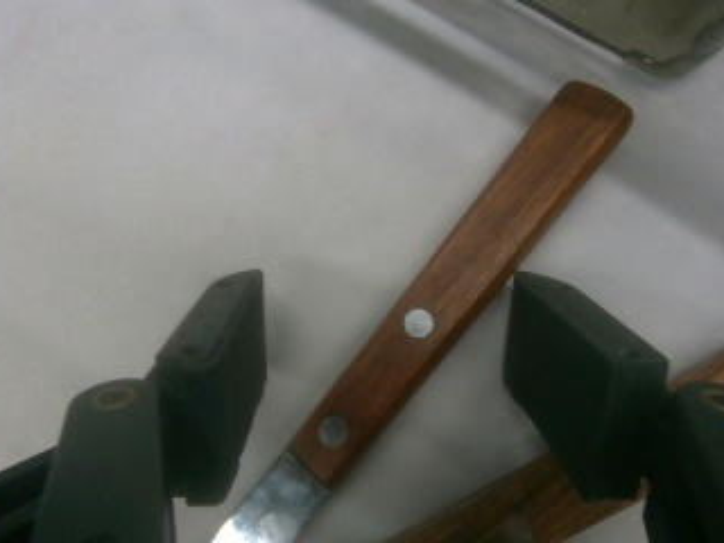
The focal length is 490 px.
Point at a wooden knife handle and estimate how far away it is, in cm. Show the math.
Location: (480, 261)
Edges: (305, 467), (608, 92)
Span in pixels = sqrt((608 - 305)^2 + (467 - 92)^2) = 482 px
Actual span ≈ 9.8 cm
Depth = focal length * actual span / span in pixels = 490 * 9.8 / 482 = 10.0 cm
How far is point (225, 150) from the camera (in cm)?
11.6
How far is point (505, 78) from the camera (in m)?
0.112
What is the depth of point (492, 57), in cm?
11.3
